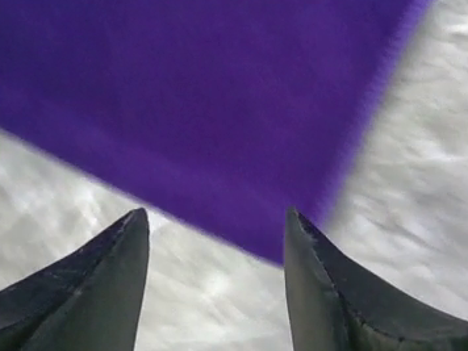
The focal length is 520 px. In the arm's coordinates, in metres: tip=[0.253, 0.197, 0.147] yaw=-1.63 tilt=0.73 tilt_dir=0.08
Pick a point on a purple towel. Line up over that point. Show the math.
Purple towel: pixel (174, 20)
Going straight down, the gripper lands at: (254, 159)
Error right in the image ≈ -0.041 m
Error up in the image ≈ 0.071 m
Image right, in the arm's axes = (cos(yaw), sin(yaw)) = (cos(-1.63), sin(-1.63)) = (-0.059, -0.998)
Image up, in the arm's axes = (-sin(yaw), cos(yaw)) = (0.998, -0.059)
Move = error right · image right + error up · image up = -0.041 · (-0.059, -0.998) + 0.071 · (0.998, -0.059) = (0.073, 0.037) m
Goal = tip + move = (0.253, 0.197) + (0.073, 0.037) = (0.326, 0.234) m
Distance to move = √(0.073² + 0.037²) = 0.082 m
Lined up before moving (within 0.02 m)? 0.082 ≥ 0.02, so no
